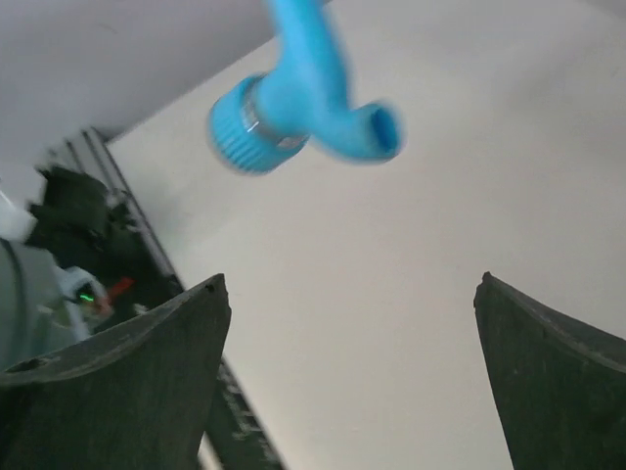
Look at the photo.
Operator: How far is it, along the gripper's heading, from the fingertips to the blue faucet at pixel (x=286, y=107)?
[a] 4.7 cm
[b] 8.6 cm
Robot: a
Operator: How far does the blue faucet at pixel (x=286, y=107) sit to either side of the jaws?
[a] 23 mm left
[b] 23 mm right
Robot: a
